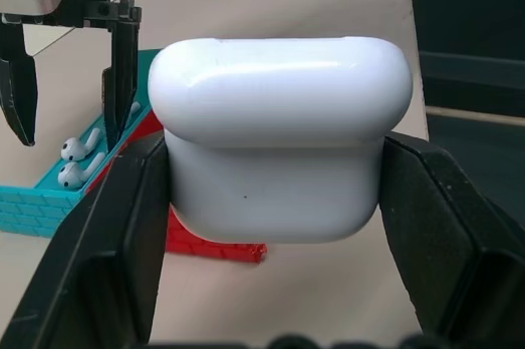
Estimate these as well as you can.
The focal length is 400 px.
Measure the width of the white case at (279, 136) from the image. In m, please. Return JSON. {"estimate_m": 0.047}
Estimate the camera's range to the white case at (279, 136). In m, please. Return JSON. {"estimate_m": 0.072}
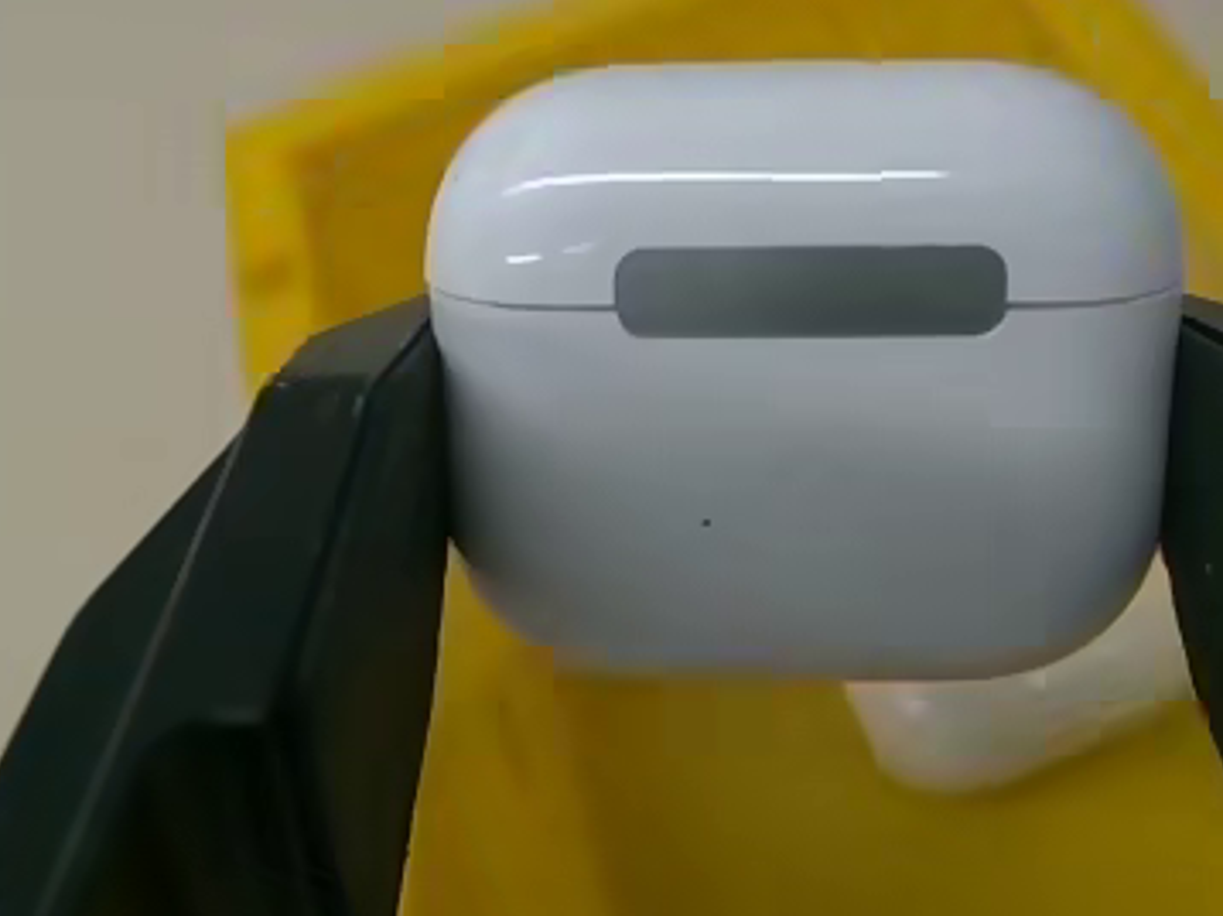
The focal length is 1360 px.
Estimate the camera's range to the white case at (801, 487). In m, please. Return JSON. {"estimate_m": 0.085}
